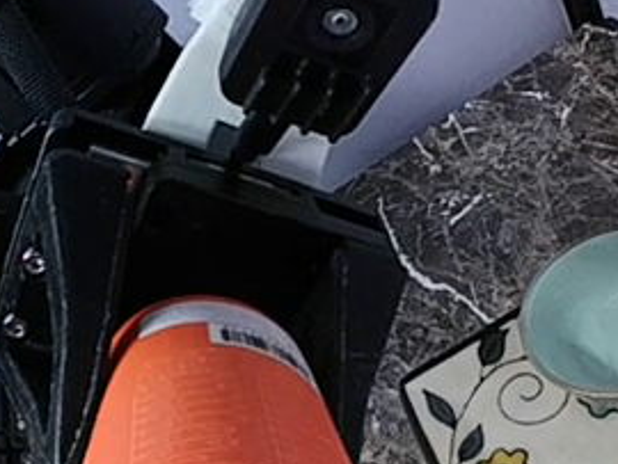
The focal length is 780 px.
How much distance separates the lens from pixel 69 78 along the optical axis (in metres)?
0.252

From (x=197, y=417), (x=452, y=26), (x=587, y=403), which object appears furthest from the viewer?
(x=452, y=26)

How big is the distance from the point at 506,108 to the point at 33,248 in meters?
0.613

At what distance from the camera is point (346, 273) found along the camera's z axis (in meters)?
0.196

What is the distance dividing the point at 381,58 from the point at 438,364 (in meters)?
0.384

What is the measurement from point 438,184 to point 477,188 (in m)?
0.041

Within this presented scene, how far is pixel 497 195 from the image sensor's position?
0.645 m

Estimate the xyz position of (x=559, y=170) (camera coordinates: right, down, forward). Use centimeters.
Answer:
(20.9, -5.1, 63.2)

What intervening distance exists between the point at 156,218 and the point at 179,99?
0.036 m

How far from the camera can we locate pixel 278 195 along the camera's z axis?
0.688 ft

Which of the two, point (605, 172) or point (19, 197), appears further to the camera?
point (605, 172)

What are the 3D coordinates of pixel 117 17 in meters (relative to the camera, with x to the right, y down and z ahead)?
(-0.064, -0.073, 0.252)

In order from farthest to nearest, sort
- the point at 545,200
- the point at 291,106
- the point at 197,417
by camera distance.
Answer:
the point at 545,200
the point at 291,106
the point at 197,417

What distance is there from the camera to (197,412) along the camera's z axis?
11.8 cm

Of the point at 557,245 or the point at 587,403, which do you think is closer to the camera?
the point at 587,403

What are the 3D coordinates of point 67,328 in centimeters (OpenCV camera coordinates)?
(-4.9, 2.0, 15.3)

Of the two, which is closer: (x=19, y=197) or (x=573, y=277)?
(x=19, y=197)

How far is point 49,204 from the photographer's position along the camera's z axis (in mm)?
170

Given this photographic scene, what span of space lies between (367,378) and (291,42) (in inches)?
3.08

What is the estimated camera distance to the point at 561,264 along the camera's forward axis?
1.527ft

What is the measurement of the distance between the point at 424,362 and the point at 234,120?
35.3cm

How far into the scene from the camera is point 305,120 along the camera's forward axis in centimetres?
18.2

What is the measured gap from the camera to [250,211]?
0.197 m
